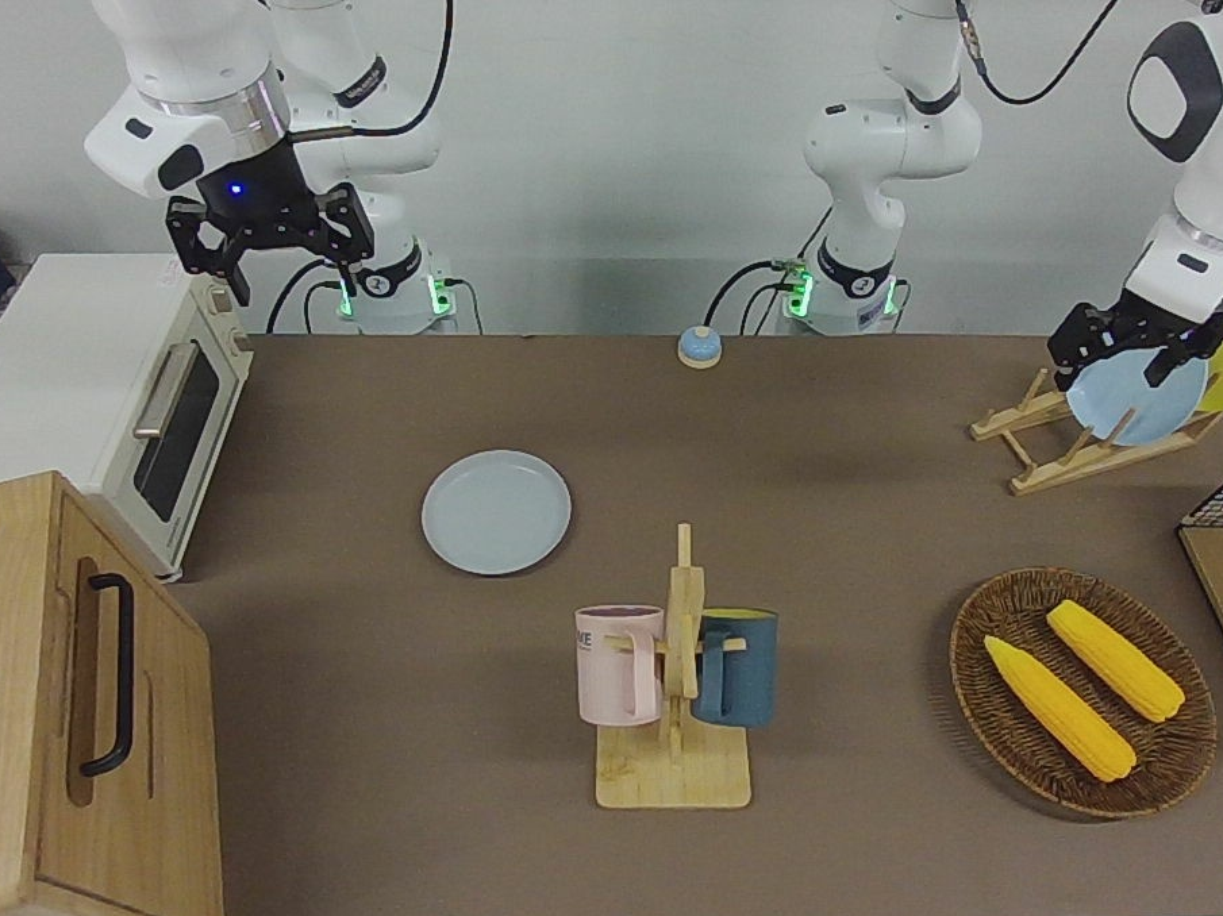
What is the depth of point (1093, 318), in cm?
74.2
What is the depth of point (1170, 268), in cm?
64.3
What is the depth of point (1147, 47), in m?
0.64
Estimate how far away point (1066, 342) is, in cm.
76.6
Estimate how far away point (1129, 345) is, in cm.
75.8
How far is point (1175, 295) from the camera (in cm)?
63.8
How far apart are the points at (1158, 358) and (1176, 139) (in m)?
0.25
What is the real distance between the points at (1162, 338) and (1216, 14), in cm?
26.6
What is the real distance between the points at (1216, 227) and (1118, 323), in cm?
12.6
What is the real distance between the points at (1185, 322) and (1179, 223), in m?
0.10
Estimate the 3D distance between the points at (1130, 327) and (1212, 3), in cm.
28.4
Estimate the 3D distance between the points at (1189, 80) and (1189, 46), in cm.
2.8
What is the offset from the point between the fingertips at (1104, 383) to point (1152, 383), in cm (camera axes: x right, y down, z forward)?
4.3, 0.1, -0.8
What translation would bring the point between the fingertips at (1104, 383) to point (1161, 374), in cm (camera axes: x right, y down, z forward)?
4.4, -0.5, -2.0
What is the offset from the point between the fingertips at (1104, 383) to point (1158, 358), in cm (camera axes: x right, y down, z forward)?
4.2, -2.2, -1.9
